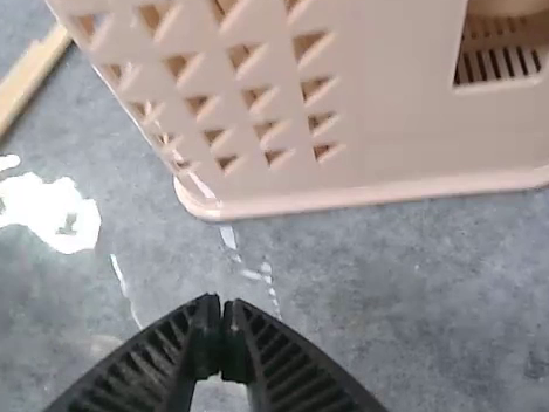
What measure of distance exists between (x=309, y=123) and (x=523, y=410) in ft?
0.34

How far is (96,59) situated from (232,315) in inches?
2.76

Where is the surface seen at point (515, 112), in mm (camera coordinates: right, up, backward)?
(68, 26, -153)

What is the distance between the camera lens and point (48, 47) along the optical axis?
0.867ft

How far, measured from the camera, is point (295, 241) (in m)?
0.19

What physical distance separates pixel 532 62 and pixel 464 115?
0.107ft

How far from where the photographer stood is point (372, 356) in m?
0.17

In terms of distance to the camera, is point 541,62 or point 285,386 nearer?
point 285,386

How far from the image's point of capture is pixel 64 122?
0.24 meters

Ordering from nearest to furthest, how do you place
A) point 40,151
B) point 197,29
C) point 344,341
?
point 197,29
point 344,341
point 40,151

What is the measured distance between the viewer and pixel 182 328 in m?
0.12

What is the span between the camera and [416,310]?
0.17m

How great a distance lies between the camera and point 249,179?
0.18 m

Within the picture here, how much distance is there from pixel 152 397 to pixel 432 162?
12.0 centimetres

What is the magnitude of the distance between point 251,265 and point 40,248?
3.48 inches

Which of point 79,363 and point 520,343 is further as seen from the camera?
point 79,363

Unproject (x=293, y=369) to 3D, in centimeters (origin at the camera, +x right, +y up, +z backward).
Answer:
(0.4, -3.3, -10.5)

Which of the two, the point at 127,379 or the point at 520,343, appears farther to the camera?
the point at 520,343

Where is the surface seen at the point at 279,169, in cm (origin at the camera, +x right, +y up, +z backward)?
(0.2, 1.2, -17.5)

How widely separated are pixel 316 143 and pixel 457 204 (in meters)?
0.06

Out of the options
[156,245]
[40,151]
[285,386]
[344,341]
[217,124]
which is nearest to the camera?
[285,386]

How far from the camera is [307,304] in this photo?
0.595ft

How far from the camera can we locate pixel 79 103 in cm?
24.6
